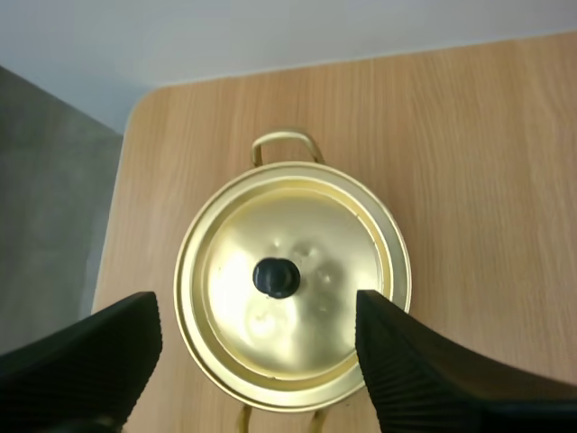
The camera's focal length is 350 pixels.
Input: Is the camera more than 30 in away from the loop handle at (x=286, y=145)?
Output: No.
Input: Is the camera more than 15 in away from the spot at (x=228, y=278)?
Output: No.
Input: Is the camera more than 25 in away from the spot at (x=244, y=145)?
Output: No.
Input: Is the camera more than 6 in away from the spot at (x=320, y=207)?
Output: Yes.
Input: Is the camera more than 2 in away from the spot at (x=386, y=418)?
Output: Yes.
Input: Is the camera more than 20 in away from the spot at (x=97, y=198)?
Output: Yes.
